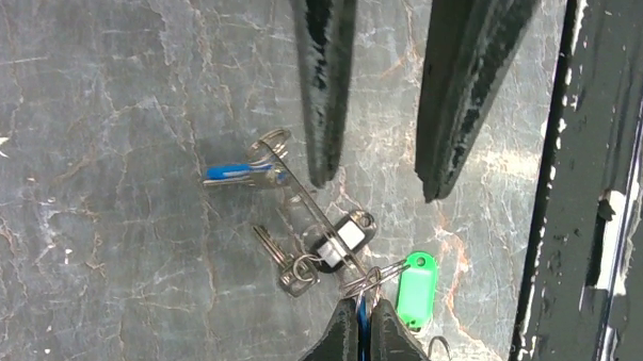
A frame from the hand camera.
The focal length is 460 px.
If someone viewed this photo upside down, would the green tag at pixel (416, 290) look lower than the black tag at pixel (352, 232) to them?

no

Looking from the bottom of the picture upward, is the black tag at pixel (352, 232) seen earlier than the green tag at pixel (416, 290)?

no

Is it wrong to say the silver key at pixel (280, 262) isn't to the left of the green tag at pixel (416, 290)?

yes

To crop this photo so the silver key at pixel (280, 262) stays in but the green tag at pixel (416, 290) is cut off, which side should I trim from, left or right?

right

